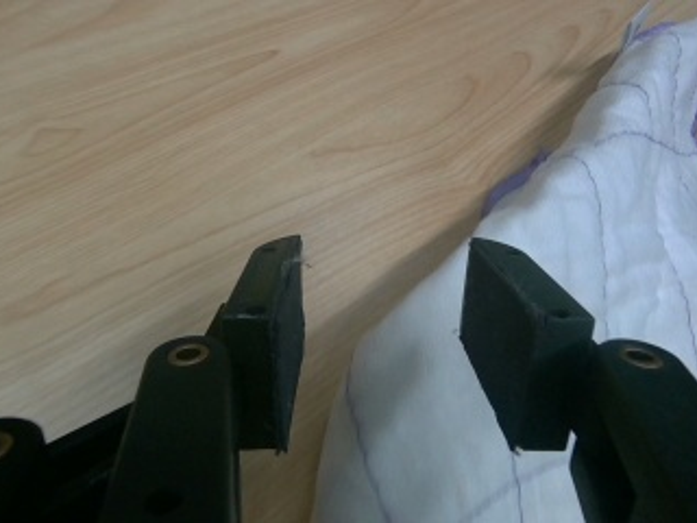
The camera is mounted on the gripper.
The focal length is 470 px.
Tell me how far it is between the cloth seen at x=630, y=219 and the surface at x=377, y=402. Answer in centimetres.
12.2 centimetres
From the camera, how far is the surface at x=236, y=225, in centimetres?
16.5 centimetres
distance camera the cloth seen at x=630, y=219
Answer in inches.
7.1 inches
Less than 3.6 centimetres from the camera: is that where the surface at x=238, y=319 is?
nope
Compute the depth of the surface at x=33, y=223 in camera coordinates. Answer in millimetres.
151 millimetres
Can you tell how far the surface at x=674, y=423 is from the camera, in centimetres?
5.7 centimetres
